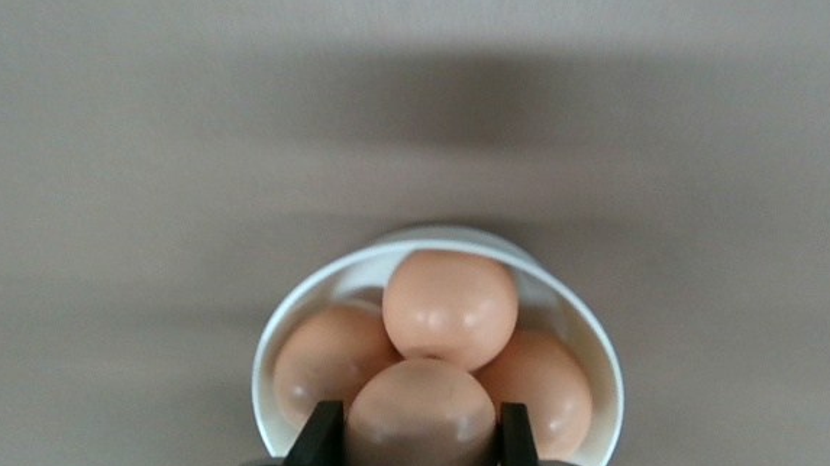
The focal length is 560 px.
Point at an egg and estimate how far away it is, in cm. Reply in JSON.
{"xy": [423, 440], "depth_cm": 13.4}
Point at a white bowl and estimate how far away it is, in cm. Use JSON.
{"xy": [603, 359], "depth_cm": 18.0}
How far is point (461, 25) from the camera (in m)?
0.181
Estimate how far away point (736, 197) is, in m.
0.199
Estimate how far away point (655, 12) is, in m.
0.179
